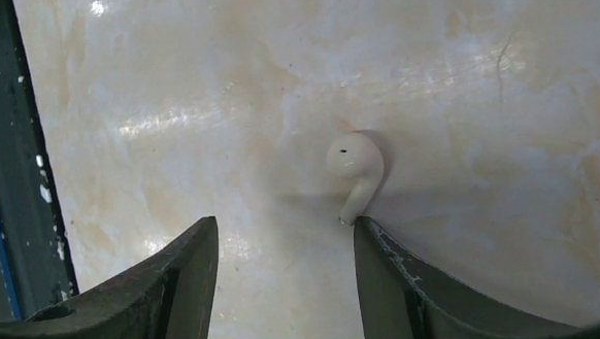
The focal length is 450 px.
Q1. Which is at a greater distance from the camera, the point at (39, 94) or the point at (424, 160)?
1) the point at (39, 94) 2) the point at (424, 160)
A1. 1) the point at (39, 94)

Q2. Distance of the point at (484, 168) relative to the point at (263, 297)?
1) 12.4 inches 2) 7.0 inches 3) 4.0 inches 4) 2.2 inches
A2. 3) 4.0 inches

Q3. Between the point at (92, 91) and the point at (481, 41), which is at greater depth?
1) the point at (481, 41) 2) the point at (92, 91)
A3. 2) the point at (92, 91)

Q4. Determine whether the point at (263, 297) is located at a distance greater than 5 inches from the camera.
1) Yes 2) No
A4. 1) Yes

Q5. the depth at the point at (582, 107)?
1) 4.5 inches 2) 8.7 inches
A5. 1) 4.5 inches

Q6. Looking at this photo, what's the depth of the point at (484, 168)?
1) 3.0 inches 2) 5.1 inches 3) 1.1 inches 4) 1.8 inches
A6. 2) 5.1 inches

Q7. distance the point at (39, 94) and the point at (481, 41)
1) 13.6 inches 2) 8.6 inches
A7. 2) 8.6 inches

